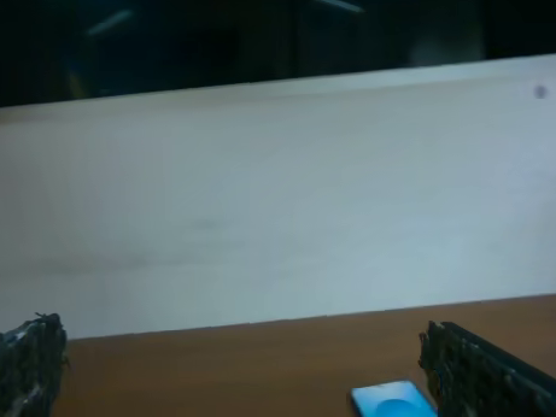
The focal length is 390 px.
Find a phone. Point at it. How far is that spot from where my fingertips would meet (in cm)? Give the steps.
Where the fingertips would meet: at (246, 339), depth ≈ 9.5 cm
Phone: at (392, 399), depth ≈ 42.9 cm
Ahead = object depth - fingertip depth = 42.9 - 9.5 = 33.4 cm
Right of the fingertips ≈ 15.8 cm
Down from the fingertips ≈ 18.6 cm
Straight-line distance = √(ahead² + right² + down²) = √(33.4² + 15.8² + 18.6²) = 41.4 cm
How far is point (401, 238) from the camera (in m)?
0.632
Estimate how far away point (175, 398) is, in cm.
48.1
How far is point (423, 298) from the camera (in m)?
0.651
